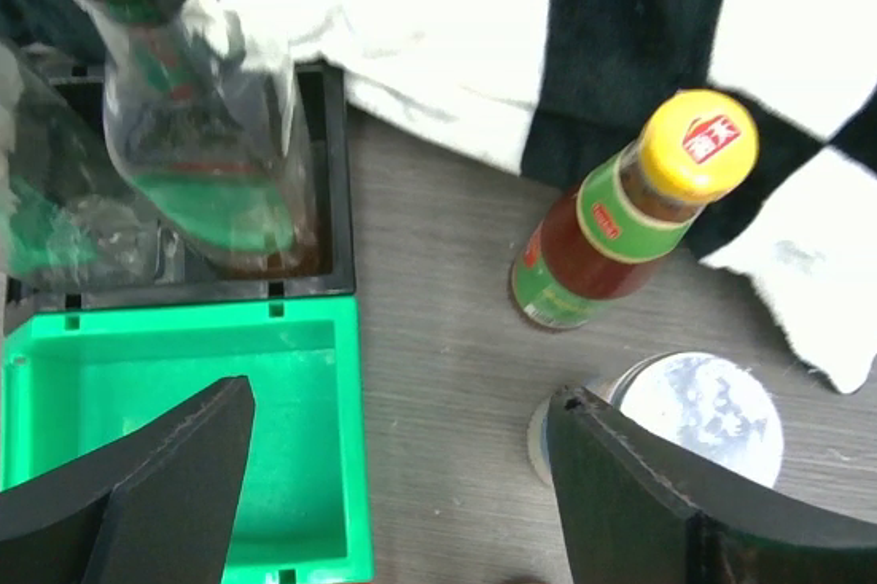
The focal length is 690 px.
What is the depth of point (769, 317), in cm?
38.8
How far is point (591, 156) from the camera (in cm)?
30.2
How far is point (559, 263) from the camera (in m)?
0.292
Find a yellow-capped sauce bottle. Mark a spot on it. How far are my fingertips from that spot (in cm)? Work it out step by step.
Where the fingertips would meet: at (393, 394), depth ≈ 14.9 cm
Yellow-capped sauce bottle: at (605, 237), depth ≈ 25.2 cm
Ahead = object depth − fingertip depth = 25.2 − 14.9 = 10.3 cm
Right of the fingertips ≈ 7.6 cm
Down from the fingertips ≈ -4.5 cm
Total distance = √(ahead² + right² + down²) = √(10.3² + 7.6² + (-4.5)²) = 13.6 cm
